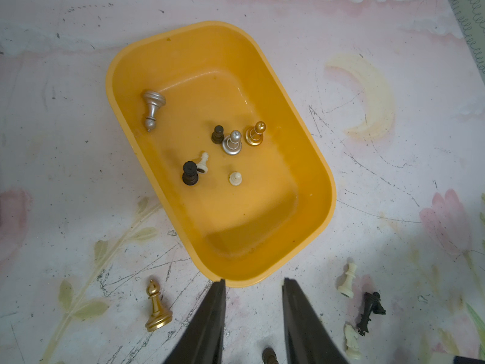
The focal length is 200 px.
With pixel columns counted from the left edge, is the gold bishop's column minus the centre column negative or positive?

Negative.

Suppose the gold bishop gets bumped rightward in the photo. Does that move it toward the centre?

Yes.

